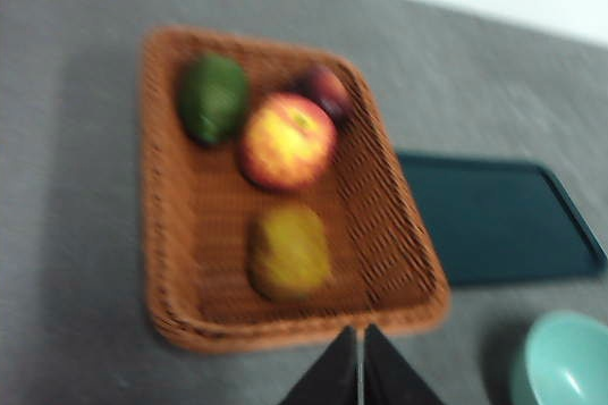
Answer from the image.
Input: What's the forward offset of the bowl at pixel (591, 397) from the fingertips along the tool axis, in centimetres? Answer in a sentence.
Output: Measured along the approach axis, the fingertips are short of the bowl at pixel (591, 397) by 24.0 centimetres.
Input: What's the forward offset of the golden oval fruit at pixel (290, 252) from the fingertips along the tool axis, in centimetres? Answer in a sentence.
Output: Measured along the approach axis, the fingertips are short of the golden oval fruit at pixel (290, 252) by 20.5 centimetres.
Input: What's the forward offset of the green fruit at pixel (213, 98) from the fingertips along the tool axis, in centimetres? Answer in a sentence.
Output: Measured along the approach axis, the fingertips are short of the green fruit at pixel (213, 98) by 30.0 centimetres.
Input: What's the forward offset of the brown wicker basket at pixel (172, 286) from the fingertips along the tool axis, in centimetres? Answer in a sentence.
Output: Measured along the approach axis, the fingertips are short of the brown wicker basket at pixel (172, 286) by 15.1 centimetres.
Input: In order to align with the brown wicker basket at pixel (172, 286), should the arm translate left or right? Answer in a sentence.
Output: To reach the brown wicker basket at pixel (172, 286), the hand has to go left.
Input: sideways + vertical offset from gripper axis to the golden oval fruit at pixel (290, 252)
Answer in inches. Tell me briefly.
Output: You'd move 1.9 inches to the left and 2.7 inches down.
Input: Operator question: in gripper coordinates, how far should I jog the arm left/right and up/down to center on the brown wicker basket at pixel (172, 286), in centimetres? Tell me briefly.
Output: Move 10.6 centimetres to the left and 6.6 centimetres down.
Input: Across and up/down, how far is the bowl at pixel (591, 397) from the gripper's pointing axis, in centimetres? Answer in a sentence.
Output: It's 18.7 centimetres to the right and 21.5 centimetres down in the gripper's frame.
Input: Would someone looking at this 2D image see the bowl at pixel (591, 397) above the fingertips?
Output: No.
